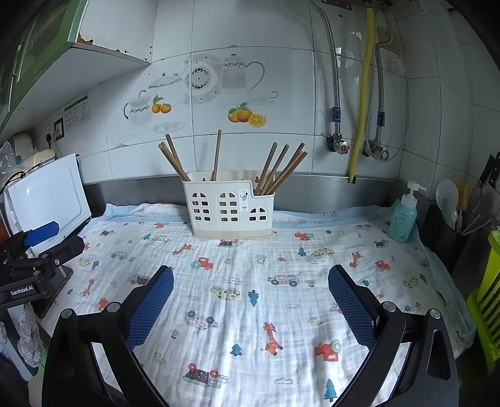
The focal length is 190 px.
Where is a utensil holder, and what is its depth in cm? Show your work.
Position in the image: (224, 209)
Edge pixels: (187, 206), (273, 204)
Size in pixels = √((273 - 187)² + (206 - 204)²) = 86 px
Real size ≈ 18.7 cm
Distance from the camera = focal length × real size / size in pixels = 190 × 18.7 / 86 = 41.3 cm
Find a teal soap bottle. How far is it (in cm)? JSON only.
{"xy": [405, 212], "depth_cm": 36.5}
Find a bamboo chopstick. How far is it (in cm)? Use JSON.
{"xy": [214, 174], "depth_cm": 42.4}
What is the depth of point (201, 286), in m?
0.316
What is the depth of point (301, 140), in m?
0.481
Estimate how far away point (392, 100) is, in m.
0.386
